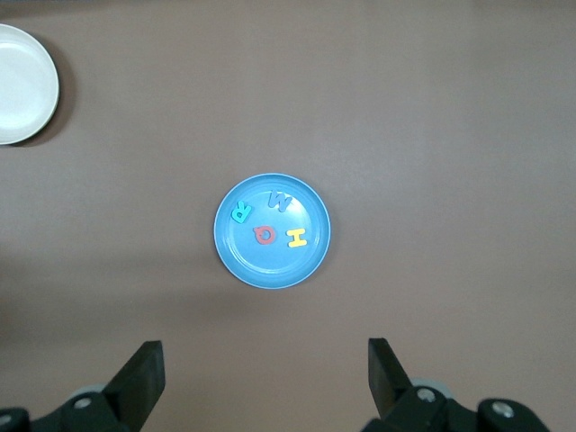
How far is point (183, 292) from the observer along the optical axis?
0.62 metres

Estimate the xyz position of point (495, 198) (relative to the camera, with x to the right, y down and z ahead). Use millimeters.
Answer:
(369, -34, 620)

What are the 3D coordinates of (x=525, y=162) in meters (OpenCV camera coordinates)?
(0.422, -0.099, 0.619)

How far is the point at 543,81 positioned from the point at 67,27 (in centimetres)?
84.1

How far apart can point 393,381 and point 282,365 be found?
1.819ft

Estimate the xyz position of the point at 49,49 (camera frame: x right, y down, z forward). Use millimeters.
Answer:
(-417, -292, 598)

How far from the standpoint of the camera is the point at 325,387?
0.63m

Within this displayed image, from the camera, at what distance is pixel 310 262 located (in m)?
0.60

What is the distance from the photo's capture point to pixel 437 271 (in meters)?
0.62

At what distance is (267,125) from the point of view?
0.61 meters

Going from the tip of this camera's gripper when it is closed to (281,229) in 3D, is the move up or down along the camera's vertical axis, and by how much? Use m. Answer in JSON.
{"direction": "up", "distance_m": 0.039}

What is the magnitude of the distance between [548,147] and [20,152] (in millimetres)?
936

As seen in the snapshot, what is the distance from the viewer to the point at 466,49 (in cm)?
61.1

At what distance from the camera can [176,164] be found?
60.9 centimetres

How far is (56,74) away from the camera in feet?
1.90

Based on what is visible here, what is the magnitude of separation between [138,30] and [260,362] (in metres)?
0.62

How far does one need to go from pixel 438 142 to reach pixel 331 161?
19.4 centimetres

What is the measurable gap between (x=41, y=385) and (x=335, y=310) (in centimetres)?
54.3

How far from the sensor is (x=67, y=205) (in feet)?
1.99

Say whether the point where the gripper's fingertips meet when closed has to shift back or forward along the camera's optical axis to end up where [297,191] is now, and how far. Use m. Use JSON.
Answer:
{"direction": "forward", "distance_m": 0.439}

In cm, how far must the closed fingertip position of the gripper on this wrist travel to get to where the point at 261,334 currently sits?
48.3

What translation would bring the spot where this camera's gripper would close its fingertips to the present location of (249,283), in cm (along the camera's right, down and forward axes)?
(-5.8, 5.4, 43.1)
